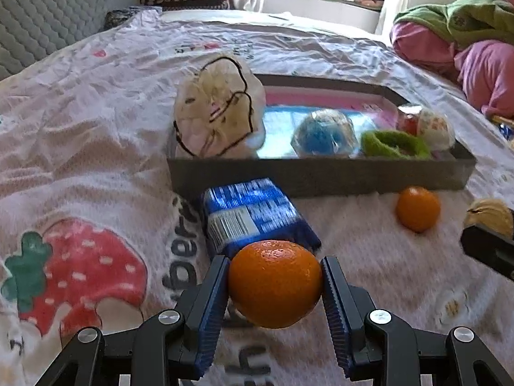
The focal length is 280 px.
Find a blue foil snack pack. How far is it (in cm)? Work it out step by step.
Location: (255, 217)
Opposite edges: (202, 221), (300, 215)
Span in the image = √((300 − 202)² + (221 − 215)²) = 98 px
Real span ≈ 5.8 cm
Depth = focal length × real span / span in the image = 280 × 5.8 / 98 = 16.6 cm
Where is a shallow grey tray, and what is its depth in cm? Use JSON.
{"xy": [319, 179], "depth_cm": 21.8}
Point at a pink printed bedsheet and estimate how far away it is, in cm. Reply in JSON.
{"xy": [68, 133], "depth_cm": 24.2}
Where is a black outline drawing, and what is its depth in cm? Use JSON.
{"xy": [218, 113], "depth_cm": 23.6}
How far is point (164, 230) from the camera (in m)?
0.16
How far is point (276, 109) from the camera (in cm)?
35.0
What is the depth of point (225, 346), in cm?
12.6
